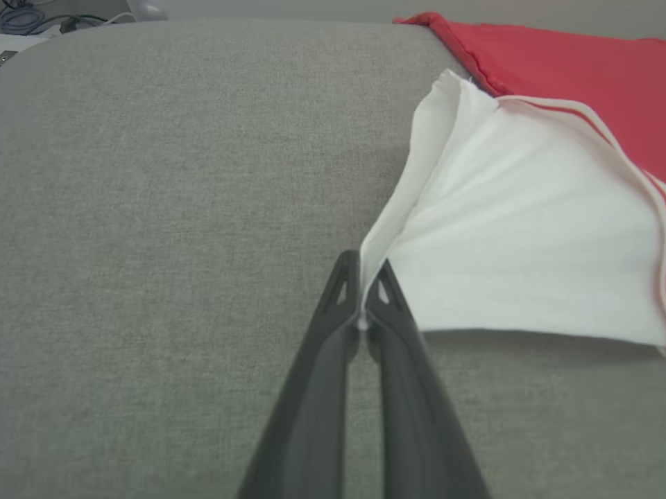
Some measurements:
**Question:** How far is the spot at (x=370, y=77) from me, looking through this camera? Report lengths in meters.
**Answer:** 0.239 m

**Question:** Tell me the distance from the viewpoint to the spot at (x=333, y=329). Report lengths in meters.
**Answer:** 0.076 m

**Question:** Is the spot at (x=302, y=150) more in the foreground than the spot at (x=642, y=16)? Yes or no?
**Answer:** yes

**Question:** Farther one, the spot at (x=359, y=46) or the spot at (x=88, y=138)?
**Answer:** the spot at (x=359, y=46)

**Question:** I'd like the distance from the camera to the spot at (x=75, y=87). Report lengths in meters.
**Answer:** 0.238 m

**Question:** Please estimate how far the spot at (x=333, y=329) lies from the spot at (x=302, y=150). Report lengths in meters.
**Answer:** 0.152 m

